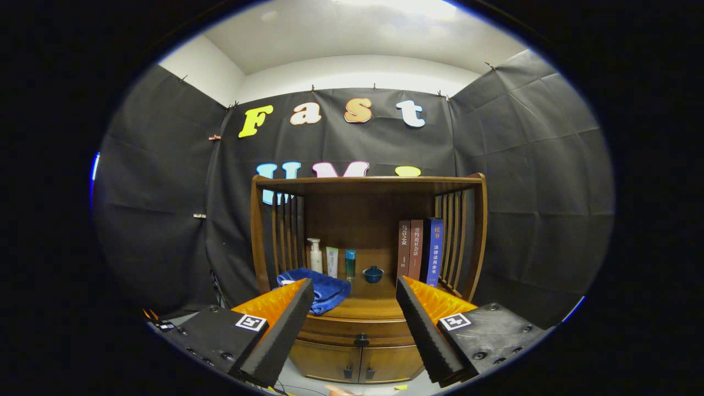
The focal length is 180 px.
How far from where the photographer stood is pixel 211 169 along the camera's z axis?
1.053m

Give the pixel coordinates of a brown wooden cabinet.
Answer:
(363,352)

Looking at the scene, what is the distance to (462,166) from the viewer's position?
1177 millimetres

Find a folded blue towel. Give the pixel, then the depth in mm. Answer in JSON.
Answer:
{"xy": [325, 291], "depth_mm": 425}

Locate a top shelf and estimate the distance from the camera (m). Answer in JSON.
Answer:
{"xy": [366, 182], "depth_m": 0.401}

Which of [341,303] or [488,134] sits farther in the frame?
[488,134]

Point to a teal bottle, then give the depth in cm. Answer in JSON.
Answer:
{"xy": [350, 263], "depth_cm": 63.2}

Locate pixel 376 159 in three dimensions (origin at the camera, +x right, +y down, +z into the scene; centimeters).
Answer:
(14.0, -37.2, 122.1)

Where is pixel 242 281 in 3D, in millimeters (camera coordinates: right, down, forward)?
(-885, 675, 1070)

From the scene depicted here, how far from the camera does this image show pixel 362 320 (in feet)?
1.171

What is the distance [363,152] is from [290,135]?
0.587 meters

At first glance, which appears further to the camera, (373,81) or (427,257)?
(373,81)

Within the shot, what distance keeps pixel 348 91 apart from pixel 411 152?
0.859 m

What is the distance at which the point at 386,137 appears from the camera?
4.080 feet

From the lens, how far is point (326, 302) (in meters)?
0.414

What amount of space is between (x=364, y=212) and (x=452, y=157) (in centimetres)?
98.0

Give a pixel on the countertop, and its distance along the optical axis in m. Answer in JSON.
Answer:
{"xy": [371, 302], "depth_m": 0.453}

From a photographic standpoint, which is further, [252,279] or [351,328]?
[252,279]

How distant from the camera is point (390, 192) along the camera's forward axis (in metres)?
0.638

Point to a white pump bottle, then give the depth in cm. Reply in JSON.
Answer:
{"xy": [314, 256], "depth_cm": 63.7}

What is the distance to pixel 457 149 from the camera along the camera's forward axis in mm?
1218

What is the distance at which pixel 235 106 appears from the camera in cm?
118.3

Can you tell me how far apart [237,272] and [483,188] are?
156.4 centimetres
